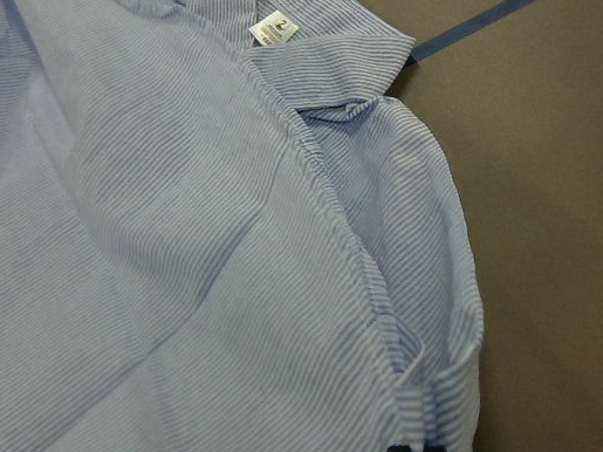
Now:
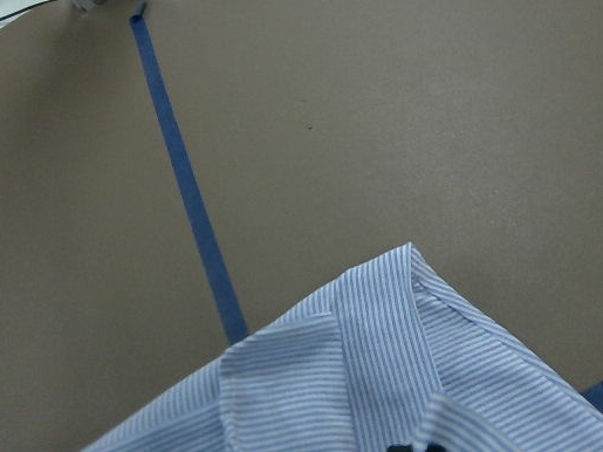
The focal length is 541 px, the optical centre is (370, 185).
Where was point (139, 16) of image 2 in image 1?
out of view
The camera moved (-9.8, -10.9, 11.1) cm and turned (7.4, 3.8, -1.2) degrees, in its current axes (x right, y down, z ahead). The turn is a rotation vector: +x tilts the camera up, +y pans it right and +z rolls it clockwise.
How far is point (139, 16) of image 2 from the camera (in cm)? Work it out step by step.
Same point in image 1: out of view, so can't triangulate
Estimated depth ~ 38.1 cm
